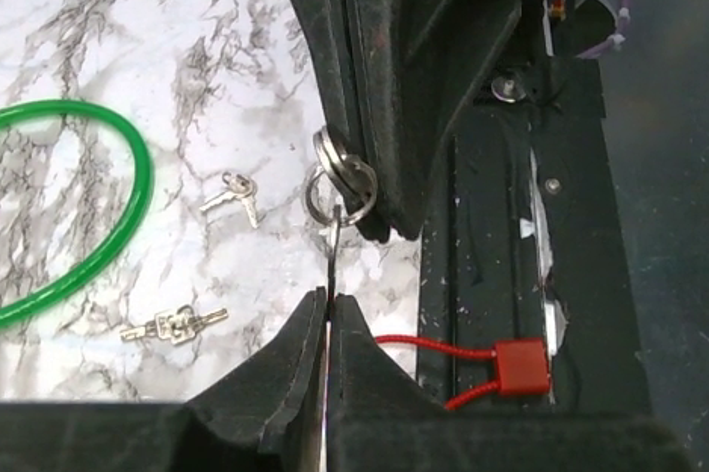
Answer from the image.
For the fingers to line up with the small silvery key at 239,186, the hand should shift 8.4 centimeters left.
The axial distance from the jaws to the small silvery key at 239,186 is 24.4 centimeters.
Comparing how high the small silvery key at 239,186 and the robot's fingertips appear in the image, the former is higher.
